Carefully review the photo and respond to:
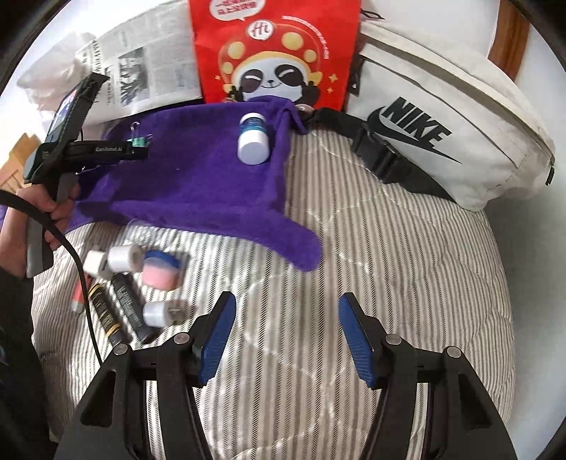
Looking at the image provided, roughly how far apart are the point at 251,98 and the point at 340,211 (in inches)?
8.77

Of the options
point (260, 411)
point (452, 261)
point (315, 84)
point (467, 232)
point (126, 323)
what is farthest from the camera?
point (315, 84)

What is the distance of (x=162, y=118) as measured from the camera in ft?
0.936

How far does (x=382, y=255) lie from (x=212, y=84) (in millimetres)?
339

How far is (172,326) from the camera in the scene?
0.538ft

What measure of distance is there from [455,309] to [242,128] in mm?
327

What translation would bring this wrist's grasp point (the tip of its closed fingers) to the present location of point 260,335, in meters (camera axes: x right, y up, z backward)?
(-0.023, -0.041, -0.036)

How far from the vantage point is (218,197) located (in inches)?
8.94

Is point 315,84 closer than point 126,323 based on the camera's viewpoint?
No

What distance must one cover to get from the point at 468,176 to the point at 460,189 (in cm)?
2.6

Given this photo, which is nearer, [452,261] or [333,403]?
[333,403]

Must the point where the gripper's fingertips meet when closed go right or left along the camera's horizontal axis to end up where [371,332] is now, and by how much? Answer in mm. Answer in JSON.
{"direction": "right", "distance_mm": 34}

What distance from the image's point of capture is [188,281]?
18.6 centimetres

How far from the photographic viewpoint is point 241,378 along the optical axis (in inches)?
5.75

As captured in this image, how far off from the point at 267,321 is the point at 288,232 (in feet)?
0.250

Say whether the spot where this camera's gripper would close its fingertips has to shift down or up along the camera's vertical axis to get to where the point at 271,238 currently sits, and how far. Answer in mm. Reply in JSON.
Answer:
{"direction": "up", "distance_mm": 38}

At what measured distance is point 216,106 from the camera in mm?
281

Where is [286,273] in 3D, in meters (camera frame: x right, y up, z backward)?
(-0.001, -0.029, -0.192)

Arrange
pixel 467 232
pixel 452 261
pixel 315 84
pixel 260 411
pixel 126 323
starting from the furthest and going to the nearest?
1. pixel 315 84
2. pixel 467 232
3. pixel 452 261
4. pixel 126 323
5. pixel 260 411

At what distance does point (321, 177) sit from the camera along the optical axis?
0.252 meters

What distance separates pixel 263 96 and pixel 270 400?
36.8 centimetres

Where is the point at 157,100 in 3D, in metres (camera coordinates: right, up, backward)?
(-0.219, 0.236, -0.262)

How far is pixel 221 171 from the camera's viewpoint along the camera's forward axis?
0.814 feet

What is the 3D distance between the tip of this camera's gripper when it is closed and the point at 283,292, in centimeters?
5.5

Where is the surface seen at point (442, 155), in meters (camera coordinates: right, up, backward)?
(0.196, 0.108, -0.208)

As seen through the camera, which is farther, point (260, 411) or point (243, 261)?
point (243, 261)

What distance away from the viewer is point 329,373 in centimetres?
15.0
